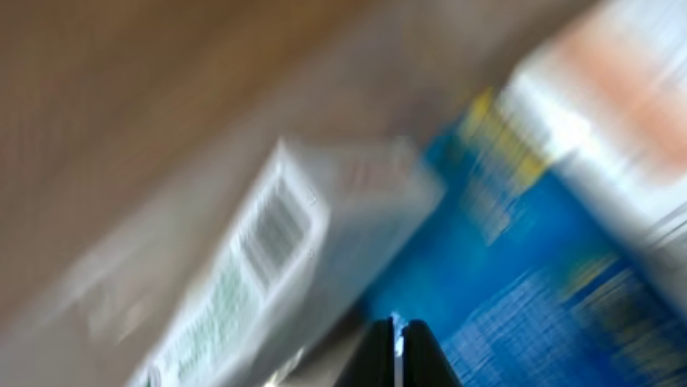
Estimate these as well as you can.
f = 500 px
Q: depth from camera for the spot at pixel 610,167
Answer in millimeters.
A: 128
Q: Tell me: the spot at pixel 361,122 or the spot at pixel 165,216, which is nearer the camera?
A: spot at pixel 361,122
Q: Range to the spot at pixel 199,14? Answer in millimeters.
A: 258
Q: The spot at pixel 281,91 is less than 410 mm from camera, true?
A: yes
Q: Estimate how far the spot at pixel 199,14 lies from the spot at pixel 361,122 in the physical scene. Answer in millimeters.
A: 110
